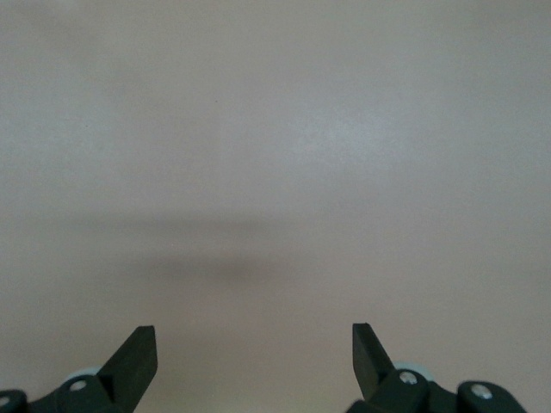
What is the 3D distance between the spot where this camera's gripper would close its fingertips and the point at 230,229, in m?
0.462

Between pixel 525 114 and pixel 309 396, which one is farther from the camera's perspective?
pixel 309 396

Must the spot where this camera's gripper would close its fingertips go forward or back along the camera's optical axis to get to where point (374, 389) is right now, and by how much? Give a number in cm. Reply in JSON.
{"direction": "back", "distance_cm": 4.4}

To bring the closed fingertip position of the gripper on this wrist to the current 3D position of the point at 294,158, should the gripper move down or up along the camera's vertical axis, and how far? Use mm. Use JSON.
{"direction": "up", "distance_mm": 148}

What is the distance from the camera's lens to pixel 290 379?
0.642 meters

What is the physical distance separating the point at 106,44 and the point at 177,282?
0.450 m

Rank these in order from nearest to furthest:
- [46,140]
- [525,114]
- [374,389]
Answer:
[374,389], [525,114], [46,140]

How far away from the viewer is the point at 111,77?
59.2cm

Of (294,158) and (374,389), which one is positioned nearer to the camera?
(374,389)

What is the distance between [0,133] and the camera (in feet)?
2.002

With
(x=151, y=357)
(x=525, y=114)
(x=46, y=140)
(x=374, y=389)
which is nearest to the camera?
(x=374, y=389)

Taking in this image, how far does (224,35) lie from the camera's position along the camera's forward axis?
576 mm

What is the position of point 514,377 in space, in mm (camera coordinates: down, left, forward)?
(322, -449, 627)

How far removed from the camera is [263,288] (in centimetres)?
62.9

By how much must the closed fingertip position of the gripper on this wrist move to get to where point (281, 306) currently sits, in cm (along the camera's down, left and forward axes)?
(12.7, -1.7, 46.5)

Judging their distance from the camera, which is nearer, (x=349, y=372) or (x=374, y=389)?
(x=374, y=389)

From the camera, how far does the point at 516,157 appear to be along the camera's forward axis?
58.1 cm

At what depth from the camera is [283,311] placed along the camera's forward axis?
62.9 cm

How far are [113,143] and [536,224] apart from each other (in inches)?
30.71

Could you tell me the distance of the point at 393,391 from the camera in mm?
100

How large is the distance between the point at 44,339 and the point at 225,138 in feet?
1.755

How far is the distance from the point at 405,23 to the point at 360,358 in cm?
59.4

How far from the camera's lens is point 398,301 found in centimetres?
61.9

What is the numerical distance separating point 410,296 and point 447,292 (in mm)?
68

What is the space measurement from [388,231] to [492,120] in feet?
0.860

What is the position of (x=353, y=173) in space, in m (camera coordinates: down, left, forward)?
(-0.062, -0.135, 0.596)

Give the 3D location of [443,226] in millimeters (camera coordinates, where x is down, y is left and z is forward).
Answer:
(34, -301, 600)
